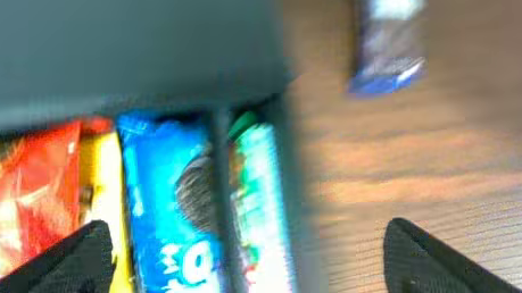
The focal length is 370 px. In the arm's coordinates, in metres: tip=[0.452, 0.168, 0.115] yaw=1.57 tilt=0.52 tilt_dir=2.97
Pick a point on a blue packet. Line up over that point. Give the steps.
Blue packet: at (176, 224)
Going straight down, the gripper lands at: (226, 201)
Error right in the image ≈ -0.023 m
Error up in the image ≈ -0.010 m
Image right, in the arm's axes = (cos(yaw), sin(yaw)) = (cos(1.57), sin(1.57)) = (0.001, 1.000)
Image up, in the arm's axes = (-sin(yaw), cos(yaw)) = (-1.000, 0.001)
Move = error right × image right + error up × image up = -0.023 × (0.001, 1.000) + (-0.010) × (-1.000, 0.001) = (0.010, -0.023) m
Goal = tip + move = (0.452, 0.168) + (0.010, -0.023) = (0.462, 0.145) m
Length of the move = √(0.010² + (-0.023)²) = 0.025 m
Already lined up (within 0.02 m)? 0.025 ≥ 0.02, so no
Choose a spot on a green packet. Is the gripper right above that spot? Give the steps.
Green packet: at (258, 200)
Going straight down, the gripper lands at: (226, 201)
Error right in the image ≈ 0.017 m
Error up in the image ≈ -0.001 m
Image right, in the arm's axes = (cos(yaw), sin(yaw)) = (cos(1.57), sin(1.57)) = (0.001, 1.000)
Image up, in the arm's axes = (-sin(yaw), cos(yaw)) = (-1.000, 0.001)
Move = error right × image right + error up × image up = 0.017 × (0.001, 1.000) + (-0.001) × (-1.000, 0.001) = (0.001, 0.017) m
Goal = tip + move = (0.452, 0.168) + (0.001, 0.017) = (0.453, 0.185) m
Length of the move = √(0.001² + 0.017²) = 0.017 m
Lined up (within 0.02 m)? 0.017 < 0.02, so yes
